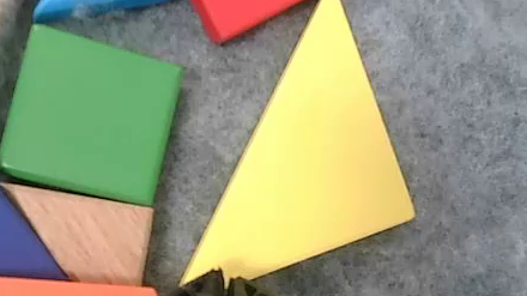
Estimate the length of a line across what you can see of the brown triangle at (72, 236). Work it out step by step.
Actual size ≈ 1.8 cm
Edges: (66, 273), (80, 196)
Size in pixels = sqrt((80 - 66)^2 + (273 - 196)^2) = 78 px
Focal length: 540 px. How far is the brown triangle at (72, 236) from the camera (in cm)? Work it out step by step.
Distance from the camera = focal length * actual size / size in pixels = 540 * 1.8 / 78 = 12.5 cm
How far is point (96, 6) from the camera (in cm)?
13.1
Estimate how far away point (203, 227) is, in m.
0.140
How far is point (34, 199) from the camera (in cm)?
12.2
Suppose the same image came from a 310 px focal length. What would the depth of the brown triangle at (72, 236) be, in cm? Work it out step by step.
Distance from the camera = focal length * actual size / size in pixels = 310 * 1.8 / 78 = 7.2 cm
